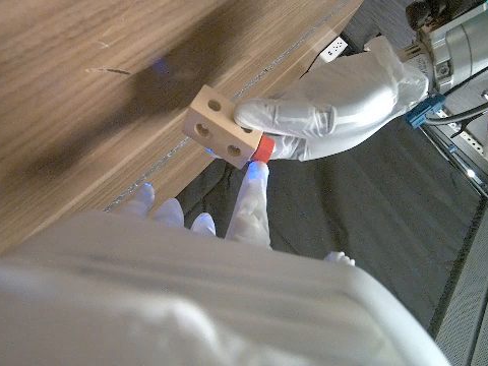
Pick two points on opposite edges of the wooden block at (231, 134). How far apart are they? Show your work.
Actual span ≈ 5.9 cm
Opposite edges: (190, 105), (254, 150)
Span in pixels = √((254 - 190)² + (150 - 105)²) = 78 px
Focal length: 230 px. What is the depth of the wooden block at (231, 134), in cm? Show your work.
Depth = focal length · actual span / span in pixels = 230 · 5.9 / 78 = 17.4 cm
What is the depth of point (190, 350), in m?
0.05
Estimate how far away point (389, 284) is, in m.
0.69
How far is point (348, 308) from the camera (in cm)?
5.7
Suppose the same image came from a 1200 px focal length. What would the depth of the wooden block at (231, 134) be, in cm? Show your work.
Depth = focal length · actual span / span in pixels = 1200 · 5.9 / 78 = 90.8 cm
